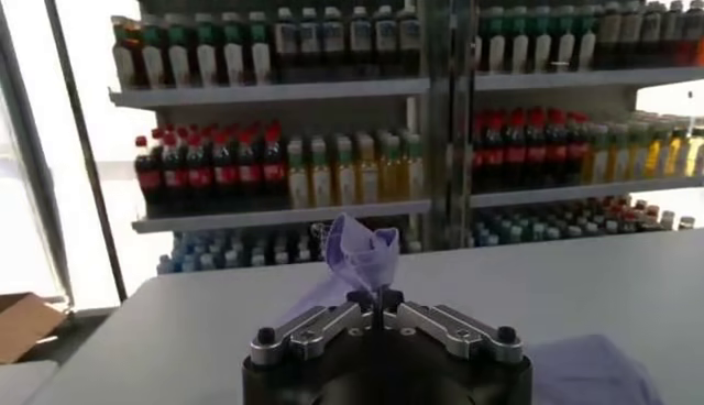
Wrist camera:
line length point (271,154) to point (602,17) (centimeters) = 109.5
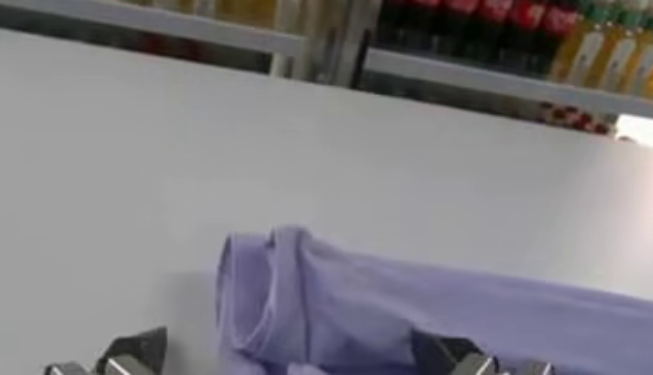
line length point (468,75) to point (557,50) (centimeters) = 21.7
